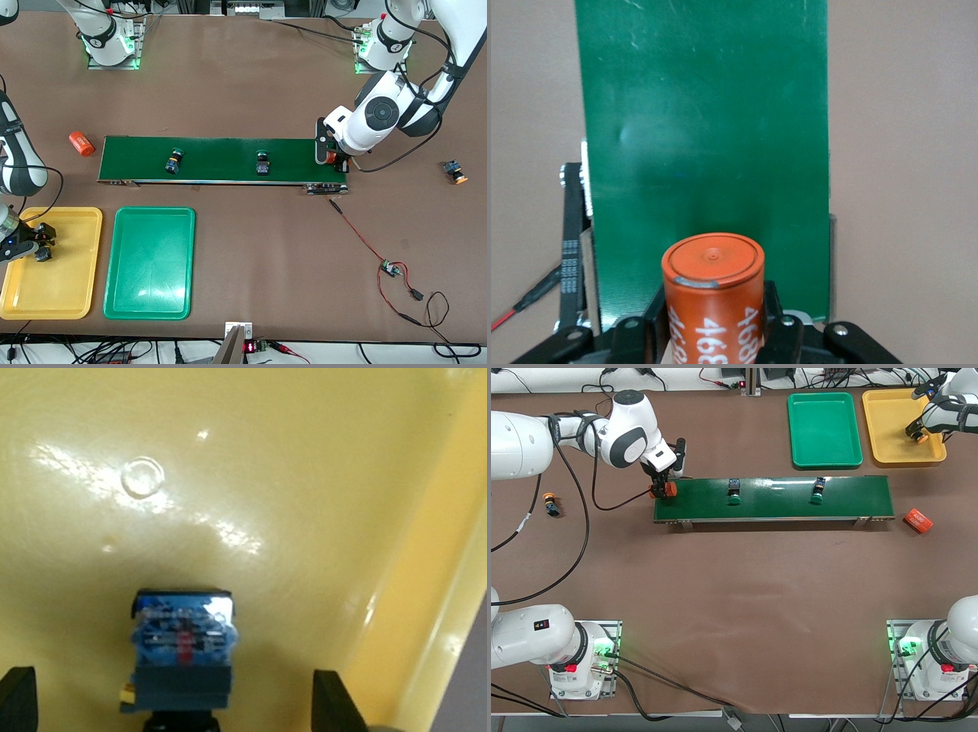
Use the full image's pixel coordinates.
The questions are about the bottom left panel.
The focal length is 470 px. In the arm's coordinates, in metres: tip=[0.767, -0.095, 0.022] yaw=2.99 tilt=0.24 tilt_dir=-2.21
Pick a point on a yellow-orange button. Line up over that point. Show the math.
Yellow-orange button: at (182, 659)
Going straight down, the gripper lands at: (178, 682)
Error right in the picture ≈ 0.001 m
Error up in the picture ≈ 0.008 m
Picture right, in the arm's axes = (cos(yaw), sin(yaw)) = (cos(2.99), sin(2.99)) = (-0.989, 0.151)
Picture up, in the arm's axes = (-sin(yaw), cos(yaw)) = (-0.151, -0.989)
Move = error right × picture right + error up × picture up = 0.001 × (-0.989, 0.151) + 0.008 × (-0.151, -0.989) = (-0.002, -0.008) m
Goal = tip + move = (0.767, -0.095) + (-0.002, -0.008) = (0.765, -0.103) m
Distance to move = √((-0.002)² + (-0.008)²) = 0.008 m
Lined up before the move (within 0.02 m)? 0.008 < 0.02, so yes
